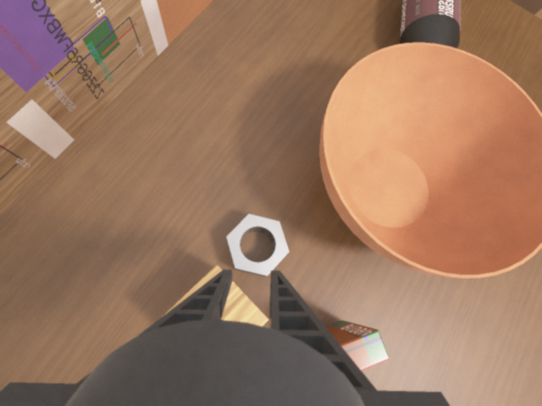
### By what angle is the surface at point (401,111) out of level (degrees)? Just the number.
55

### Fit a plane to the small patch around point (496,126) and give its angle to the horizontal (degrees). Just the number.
69

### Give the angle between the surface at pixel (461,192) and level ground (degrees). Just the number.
49

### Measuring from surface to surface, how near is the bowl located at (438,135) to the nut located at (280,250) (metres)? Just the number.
0.04

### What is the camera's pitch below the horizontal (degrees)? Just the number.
73

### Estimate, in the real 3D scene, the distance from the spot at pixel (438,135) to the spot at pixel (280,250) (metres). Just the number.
0.16

